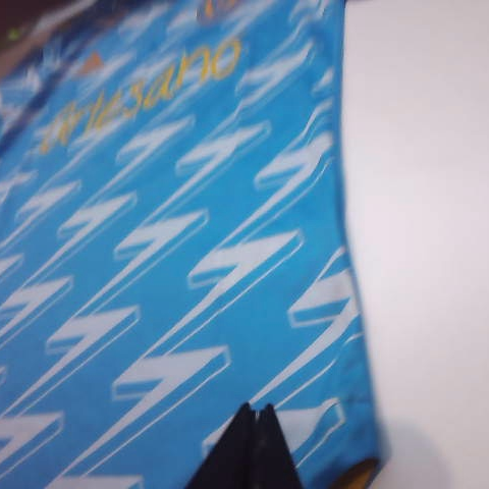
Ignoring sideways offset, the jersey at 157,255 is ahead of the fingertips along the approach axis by 24 centimetres.
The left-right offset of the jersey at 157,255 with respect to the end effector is 11 centimetres to the left.
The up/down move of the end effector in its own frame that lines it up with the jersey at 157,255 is 12 centimetres down.
